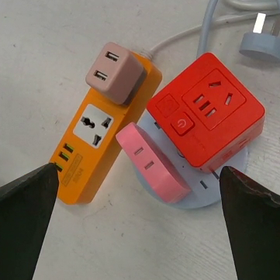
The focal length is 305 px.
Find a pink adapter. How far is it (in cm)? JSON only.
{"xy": [150, 161], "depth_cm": 20.9}
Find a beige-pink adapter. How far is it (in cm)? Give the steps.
Position in the image: (114, 73)
Edge pixels: (103, 95), (130, 51)
Apparent span = √((130 - 103)² + (95 - 51)²) = 52 px
Real span ≈ 4.1 cm
Distance from the camera = focal length · real span / apparent span = 305 · 4.1 / 52 = 24.0 cm
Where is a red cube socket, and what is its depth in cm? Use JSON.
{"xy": [209, 108], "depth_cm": 19.9}
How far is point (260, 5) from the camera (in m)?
0.260
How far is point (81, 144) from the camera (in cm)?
29.4
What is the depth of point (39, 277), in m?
0.324
